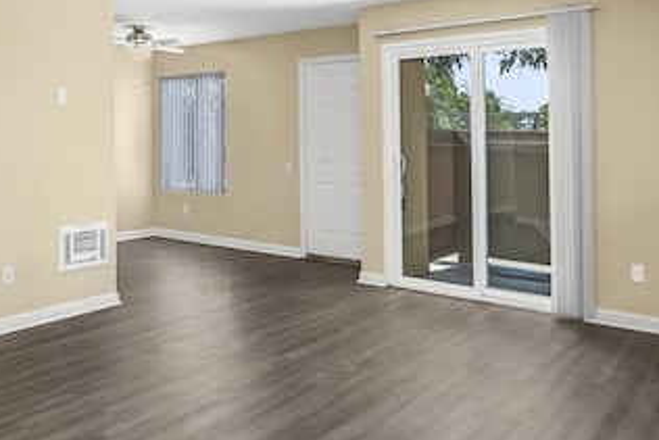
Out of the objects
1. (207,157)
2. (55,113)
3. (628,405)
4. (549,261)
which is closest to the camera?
(628,405)

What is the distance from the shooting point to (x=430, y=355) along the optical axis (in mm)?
4303

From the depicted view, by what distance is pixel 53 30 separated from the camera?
14.7 ft

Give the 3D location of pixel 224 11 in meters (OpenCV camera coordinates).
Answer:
(-1.03, -2.04, 5.97)

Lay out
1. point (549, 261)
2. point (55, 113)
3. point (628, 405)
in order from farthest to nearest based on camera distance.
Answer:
1. point (549, 261)
2. point (55, 113)
3. point (628, 405)

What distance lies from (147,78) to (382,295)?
4742mm

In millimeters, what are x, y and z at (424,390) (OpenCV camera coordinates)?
(484, 906, 3726)

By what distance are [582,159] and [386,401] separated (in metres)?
2.61

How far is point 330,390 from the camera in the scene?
12.0ft

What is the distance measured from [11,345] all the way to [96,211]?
50.6 inches

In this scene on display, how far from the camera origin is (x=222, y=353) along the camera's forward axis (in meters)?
4.14

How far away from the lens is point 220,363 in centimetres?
396

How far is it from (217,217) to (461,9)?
162 inches

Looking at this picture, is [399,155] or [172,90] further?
[172,90]

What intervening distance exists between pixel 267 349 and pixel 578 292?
2.45m

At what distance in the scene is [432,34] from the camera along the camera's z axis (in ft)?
18.4

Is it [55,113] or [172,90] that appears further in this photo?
[172,90]

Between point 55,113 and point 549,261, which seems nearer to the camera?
point 55,113

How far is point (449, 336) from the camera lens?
4703 millimetres

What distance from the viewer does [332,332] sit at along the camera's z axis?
15.4ft

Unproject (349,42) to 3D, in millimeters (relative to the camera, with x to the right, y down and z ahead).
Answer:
(201, -1964, 6961)

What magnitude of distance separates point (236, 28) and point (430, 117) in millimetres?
2543

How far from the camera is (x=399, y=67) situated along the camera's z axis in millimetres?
5912
